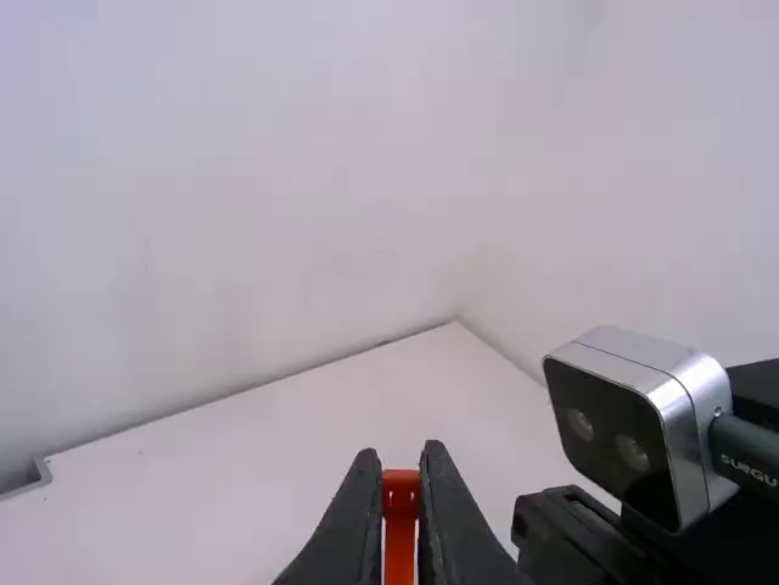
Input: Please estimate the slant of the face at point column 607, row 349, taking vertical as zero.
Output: Around 49°
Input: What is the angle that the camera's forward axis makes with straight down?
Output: Around 64°
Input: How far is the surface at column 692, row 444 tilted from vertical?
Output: Around 14°
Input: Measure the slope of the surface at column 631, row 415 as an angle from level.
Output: Around 61°
